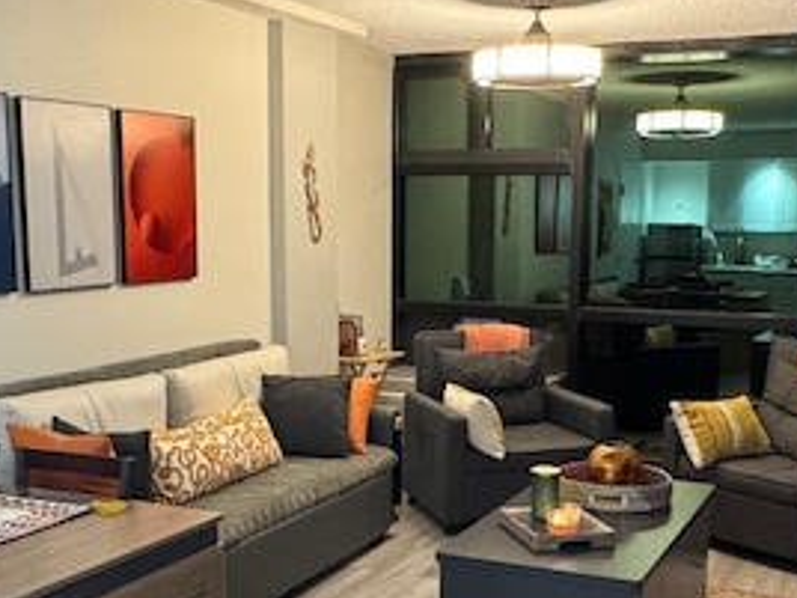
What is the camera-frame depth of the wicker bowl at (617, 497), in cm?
402.0
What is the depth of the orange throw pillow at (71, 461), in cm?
378.7
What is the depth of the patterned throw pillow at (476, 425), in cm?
533.6
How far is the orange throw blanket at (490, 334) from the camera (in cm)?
622.7
